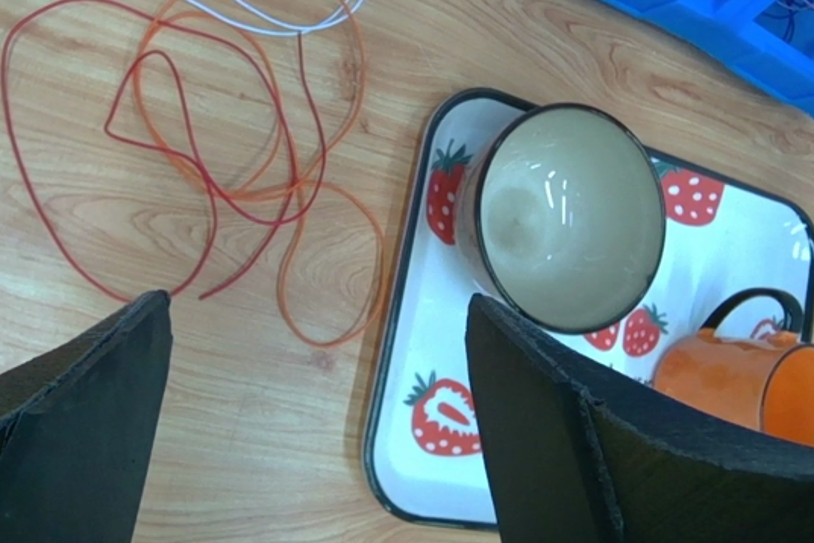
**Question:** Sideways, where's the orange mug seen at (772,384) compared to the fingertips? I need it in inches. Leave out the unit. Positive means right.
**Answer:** 11.5

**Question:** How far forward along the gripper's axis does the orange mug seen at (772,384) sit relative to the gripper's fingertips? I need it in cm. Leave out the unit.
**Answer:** 11.2

